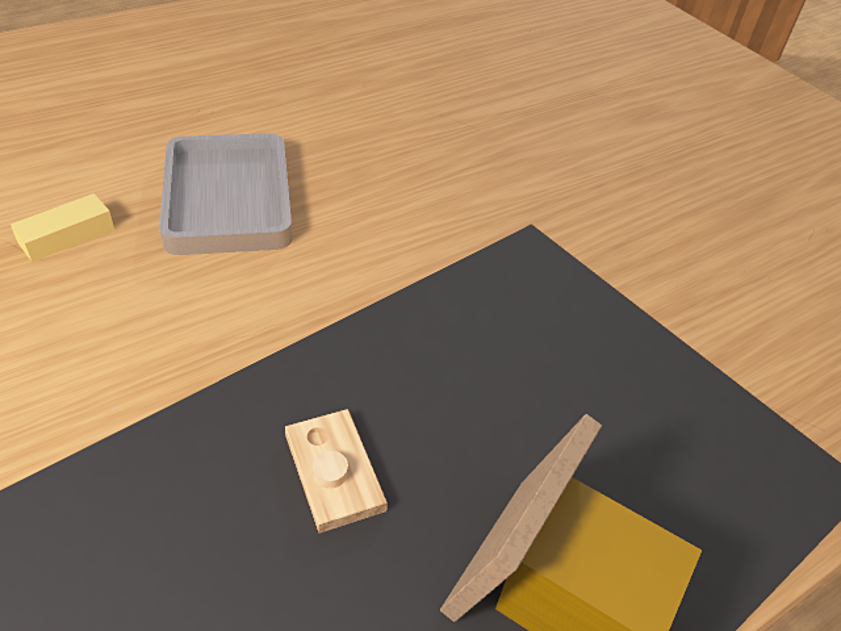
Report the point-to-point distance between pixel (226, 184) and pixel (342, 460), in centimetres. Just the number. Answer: 26.5
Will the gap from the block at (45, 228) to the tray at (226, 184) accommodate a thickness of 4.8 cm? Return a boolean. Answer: false
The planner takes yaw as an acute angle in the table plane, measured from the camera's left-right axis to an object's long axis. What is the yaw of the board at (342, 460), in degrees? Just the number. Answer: 68
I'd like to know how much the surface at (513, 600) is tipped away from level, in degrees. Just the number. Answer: 90
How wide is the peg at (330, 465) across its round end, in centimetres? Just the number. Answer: 1.8
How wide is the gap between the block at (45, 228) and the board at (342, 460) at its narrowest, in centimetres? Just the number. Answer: 21.7
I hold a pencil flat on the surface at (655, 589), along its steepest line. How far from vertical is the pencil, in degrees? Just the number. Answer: 90
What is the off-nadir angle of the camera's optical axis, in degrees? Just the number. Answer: 44
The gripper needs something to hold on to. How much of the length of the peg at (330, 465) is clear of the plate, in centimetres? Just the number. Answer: 0.7
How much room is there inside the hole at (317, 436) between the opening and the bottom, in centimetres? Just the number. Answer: 0.4
